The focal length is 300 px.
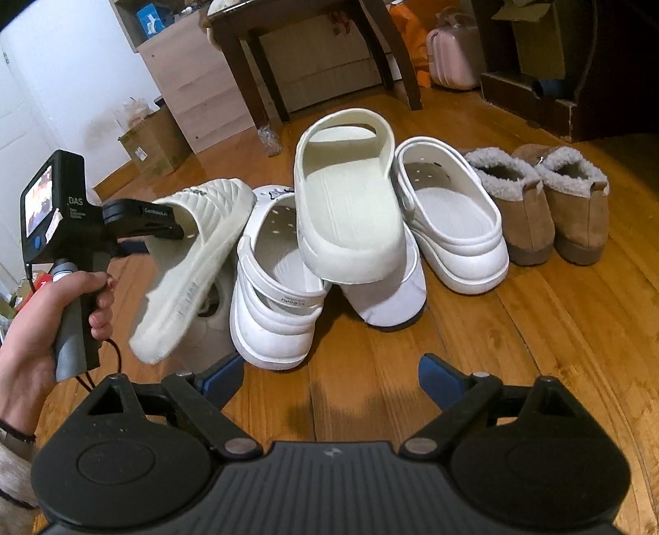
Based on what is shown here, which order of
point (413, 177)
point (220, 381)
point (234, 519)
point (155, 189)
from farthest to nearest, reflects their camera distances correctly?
point (155, 189)
point (413, 177)
point (220, 381)
point (234, 519)

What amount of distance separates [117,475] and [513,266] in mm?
362

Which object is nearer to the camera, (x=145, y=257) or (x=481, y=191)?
(x=481, y=191)

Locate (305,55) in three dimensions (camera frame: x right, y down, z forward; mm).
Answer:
(-98, -817, 884)

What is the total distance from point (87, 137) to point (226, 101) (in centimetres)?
97.7

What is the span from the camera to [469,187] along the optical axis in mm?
309

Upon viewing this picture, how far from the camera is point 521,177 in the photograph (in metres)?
0.291

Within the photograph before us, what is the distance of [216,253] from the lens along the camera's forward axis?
28.9cm

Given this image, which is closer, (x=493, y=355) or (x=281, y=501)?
(x=281, y=501)

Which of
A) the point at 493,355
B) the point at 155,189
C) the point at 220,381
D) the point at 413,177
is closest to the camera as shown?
the point at 220,381

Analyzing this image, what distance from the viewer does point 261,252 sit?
292 mm

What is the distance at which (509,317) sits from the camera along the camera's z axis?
0.265m

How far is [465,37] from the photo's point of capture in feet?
1.994

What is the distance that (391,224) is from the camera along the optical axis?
0.772 feet

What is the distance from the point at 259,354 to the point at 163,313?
10.1cm

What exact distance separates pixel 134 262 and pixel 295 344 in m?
0.572

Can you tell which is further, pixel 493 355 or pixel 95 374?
pixel 95 374

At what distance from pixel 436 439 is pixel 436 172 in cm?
35.7

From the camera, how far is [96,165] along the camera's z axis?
1326 millimetres

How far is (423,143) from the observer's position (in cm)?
31.3

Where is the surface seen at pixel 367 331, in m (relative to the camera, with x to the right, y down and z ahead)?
(0.035, 0.050, 0.310)

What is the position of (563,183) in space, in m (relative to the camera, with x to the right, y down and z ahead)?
(0.240, -0.104, 0.242)

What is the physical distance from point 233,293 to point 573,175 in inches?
16.36
